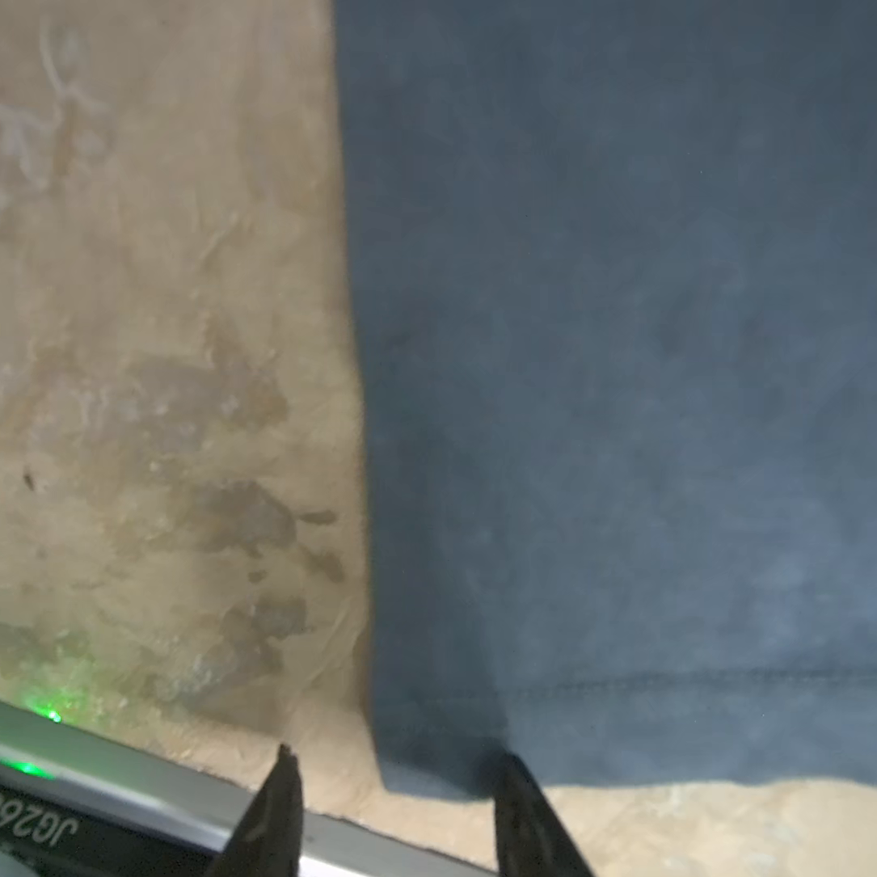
[request] What distance lies between the sleeve @ column 744, row 378 and the tips of the gripper, in centimetres?
[reply] 8.1 centimetres
